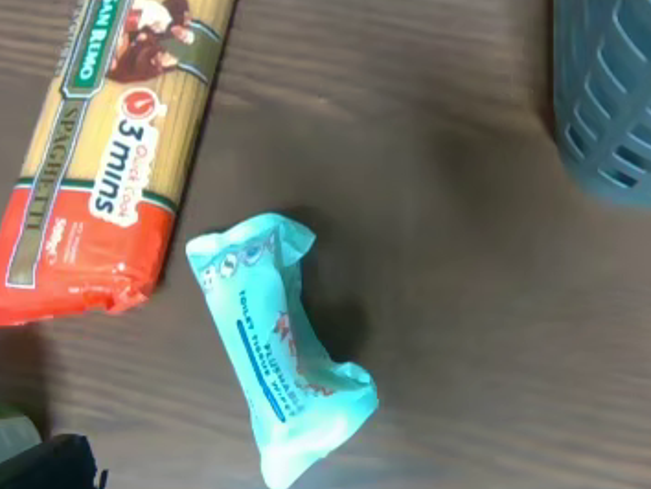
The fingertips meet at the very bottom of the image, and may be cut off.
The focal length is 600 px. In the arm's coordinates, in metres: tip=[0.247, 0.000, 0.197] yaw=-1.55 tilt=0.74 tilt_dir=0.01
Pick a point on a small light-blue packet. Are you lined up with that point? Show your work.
Small light-blue packet: pixel (278, 342)
Spot straight below the gripper: (372, 448)
Offset right in the image ≈ -0.040 m
Offset up in the image ≈ 0.043 m
Image right, in the arm's axes = (cos(yaw), sin(yaw)) = (cos(-1.55), sin(-1.55)) = (0.021, -1.000)
Image up, in the arm's axes = (-sin(yaw), cos(yaw)) = (1.000, 0.021)
Move = offset right × image right + offset up × image up = -0.040 × (0.021, -1.000) + 0.043 × (1.000, 0.021) = (0.042, 0.041) m
Target = tip + move = (0.247, 0.000) + (0.042, 0.041) = (0.289, 0.041) m
Length of the move = √(0.042² + 0.041²) = 0.059 m
Lined up (within 0.02 m)? 0.059 ≥ 0.02, so no
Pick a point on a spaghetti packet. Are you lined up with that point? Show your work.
Spaghetti packet: pixel (113, 113)
Spot straight below the gripper: (372, 448)
Offset right in the image ≈ -0.139 m
Offset up in the image ≈ 0.166 m
Image right, in the arm's axes = (cos(yaw), sin(yaw)) = (cos(-1.55), sin(-1.55)) = (0.021, -1.000)
Image up, in the arm's axes = (-sin(yaw), cos(yaw)) = (1.000, 0.021)
Move = offset right × image right + offset up × image up = -0.139 × (0.021, -1.000) + 0.166 × (1.000, 0.021) = (0.163, 0.142) m
Target = tip + move = (0.247, 0.000) + (0.163, 0.142) = (0.410, 0.142) m
Length of the move = √(0.163² + 0.142²) = 0.216 m
Lined up (within 0.02 m)? 0.216 ≥ 0.02, so no
